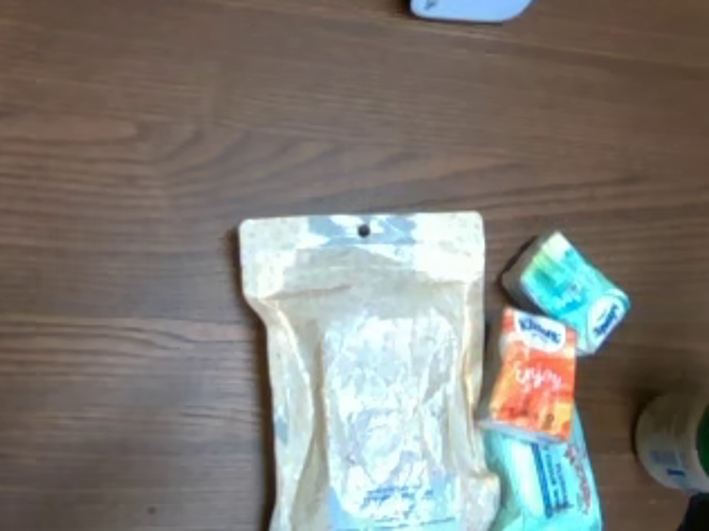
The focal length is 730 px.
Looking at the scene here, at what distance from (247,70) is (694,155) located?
35.3 cm

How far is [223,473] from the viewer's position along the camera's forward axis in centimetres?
42.9

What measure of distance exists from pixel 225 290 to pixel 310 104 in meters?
0.139

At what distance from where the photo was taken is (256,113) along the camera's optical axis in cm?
47.5

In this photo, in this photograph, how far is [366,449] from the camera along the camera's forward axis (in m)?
0.426

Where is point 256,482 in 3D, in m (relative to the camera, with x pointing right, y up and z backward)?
(-0.059, -0.130, -0.434)

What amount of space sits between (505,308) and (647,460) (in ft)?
0.469

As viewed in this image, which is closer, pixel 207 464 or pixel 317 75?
pixel 207 464

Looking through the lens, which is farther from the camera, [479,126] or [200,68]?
[479,126]

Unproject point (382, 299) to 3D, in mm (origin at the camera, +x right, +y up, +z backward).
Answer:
(17, -21, -447)

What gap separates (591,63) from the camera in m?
0.563

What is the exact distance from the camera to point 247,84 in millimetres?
476

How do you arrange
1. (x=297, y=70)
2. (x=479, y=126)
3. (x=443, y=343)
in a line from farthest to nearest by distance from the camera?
(x=479, y=126) → (x=297, y=70) → (x=443, y=343)

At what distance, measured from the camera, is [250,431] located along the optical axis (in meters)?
0.438

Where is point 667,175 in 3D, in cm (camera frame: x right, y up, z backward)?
(23.9, 6.9, -56.6)

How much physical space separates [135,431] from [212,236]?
0.411ft

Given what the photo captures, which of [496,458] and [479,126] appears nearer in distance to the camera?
[496,458]

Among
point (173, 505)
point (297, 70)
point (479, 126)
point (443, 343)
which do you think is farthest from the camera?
point (479, 126)

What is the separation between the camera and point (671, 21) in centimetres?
59.4

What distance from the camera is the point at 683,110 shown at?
581 mm

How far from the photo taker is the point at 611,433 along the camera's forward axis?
51.2 centimetres

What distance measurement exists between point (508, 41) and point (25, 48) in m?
0.334
